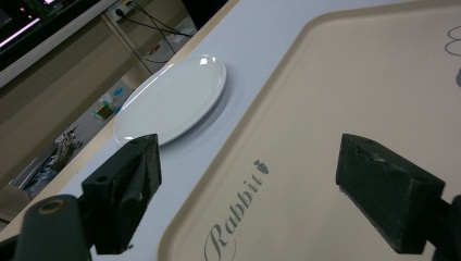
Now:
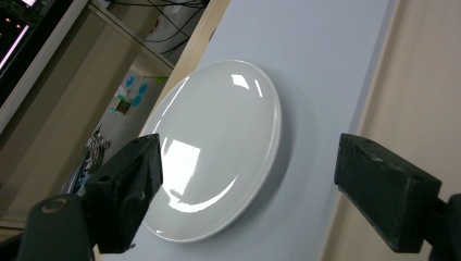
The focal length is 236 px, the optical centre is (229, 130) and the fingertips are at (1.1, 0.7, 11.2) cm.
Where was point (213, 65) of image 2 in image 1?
[195, 58]
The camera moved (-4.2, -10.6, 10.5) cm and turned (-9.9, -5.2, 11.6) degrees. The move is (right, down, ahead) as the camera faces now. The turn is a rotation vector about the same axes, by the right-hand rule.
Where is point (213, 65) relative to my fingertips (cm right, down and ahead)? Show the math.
Match in image 1: (195, 58)
Lens distortion: small
Without the rotation = (195, 58) rotated by (9.9, 5.2, -11.6) degrees = (196, 19)
Parallax in y = 19 - 65 = -46 px
Pixels from centre = 19 - 130 = -111 px
Depth = (focal length * move down - pixels from centre * move ahead) / parallax = (236 * (-10.6) - (-111) * 10.5) / (-46) = (-2501.6 - (-1165.5)) / (-46) = -1336.1 / (-46) = 29.0 cm
Right of the camera = (x - centre x) * depth / focal length = (213 - 229) * 29.0 / 236 = -2.0 cm
Down from the camera = (y - centre y) * depth / focal length = (65 - 130) * 29.0 / 236 = -8.0 cm
From the fingertips = (right, down, depth) - fingertips = (-2.0, -8.0, 29.0) - (1.1, 0.7, 11.2) = (-3.1, -8.7, 17.8) cm
Is that point where the fingertips would close? no
